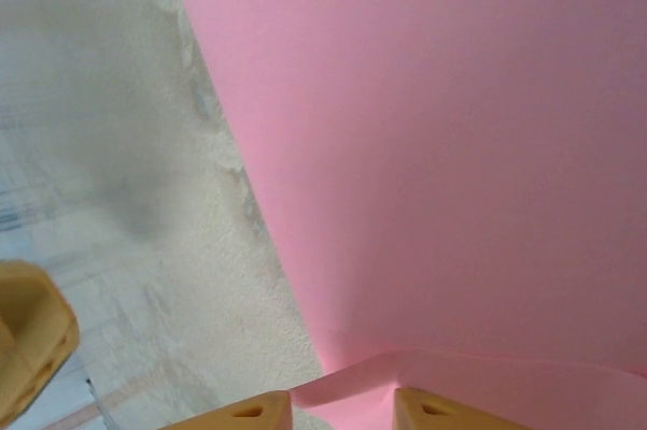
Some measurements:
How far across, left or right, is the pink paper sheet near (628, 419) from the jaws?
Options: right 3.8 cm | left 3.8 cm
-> right 3.8 cm
